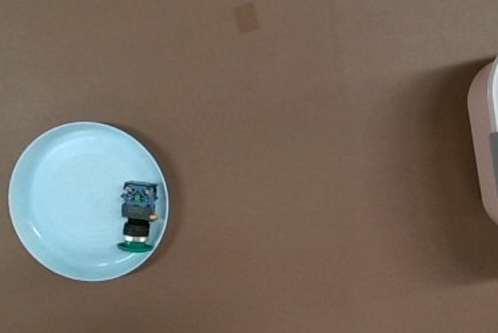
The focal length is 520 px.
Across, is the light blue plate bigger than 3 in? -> Yes
